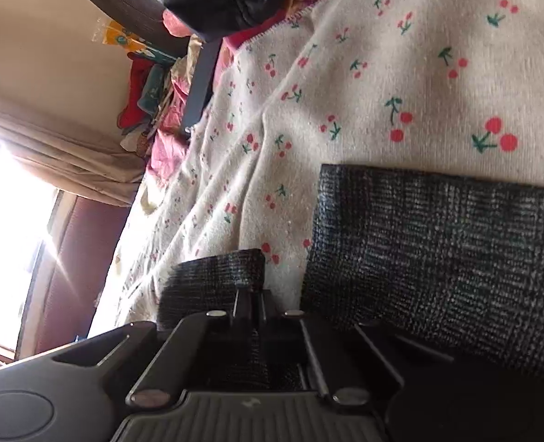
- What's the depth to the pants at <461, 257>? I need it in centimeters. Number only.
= 9.7
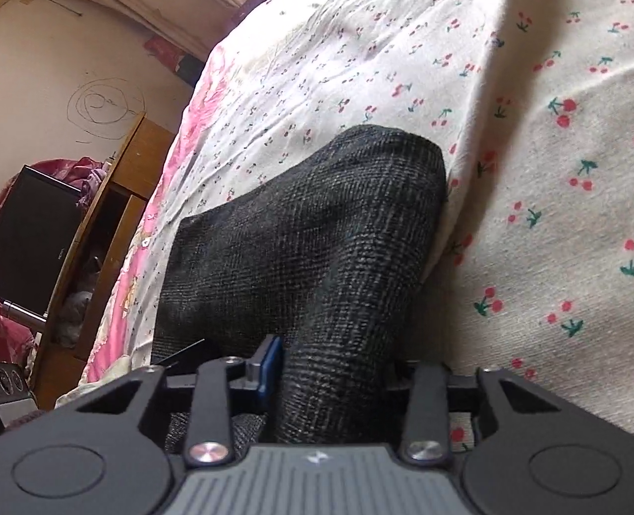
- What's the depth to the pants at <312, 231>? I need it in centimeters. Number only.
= 14.7
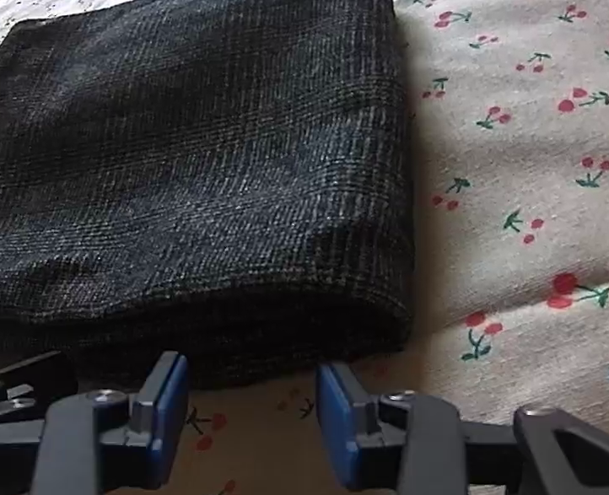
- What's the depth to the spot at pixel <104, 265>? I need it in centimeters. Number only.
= 20.9
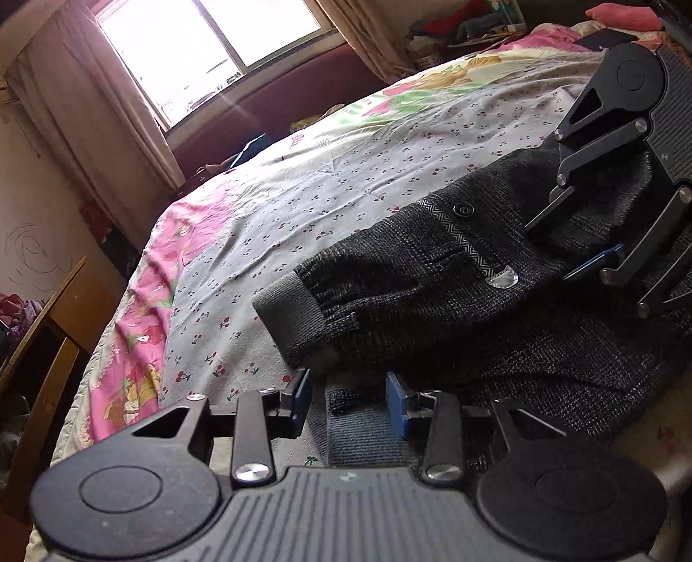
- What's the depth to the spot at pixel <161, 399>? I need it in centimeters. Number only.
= 25.9
